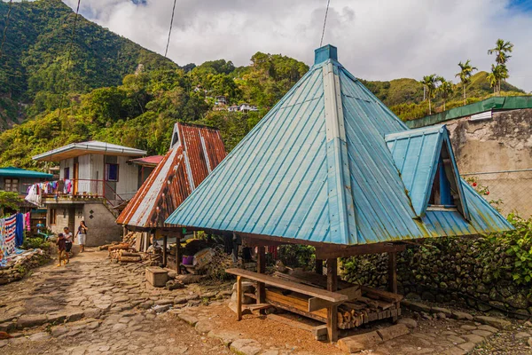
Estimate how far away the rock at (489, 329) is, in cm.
752.3
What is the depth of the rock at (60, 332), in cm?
822.7
